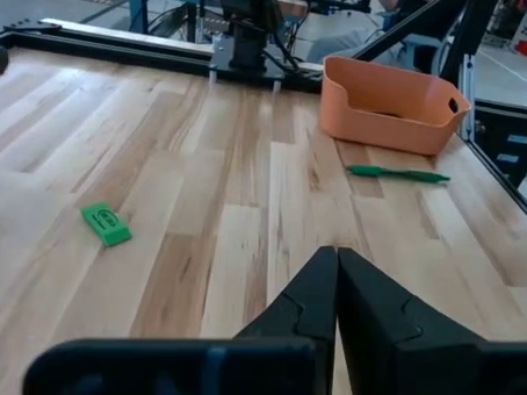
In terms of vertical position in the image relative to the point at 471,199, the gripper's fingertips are further down.
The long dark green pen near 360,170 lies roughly 0.356 m from the fingertips.
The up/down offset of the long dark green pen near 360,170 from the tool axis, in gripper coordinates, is 0.066 m down.
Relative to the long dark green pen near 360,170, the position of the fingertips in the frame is lower.
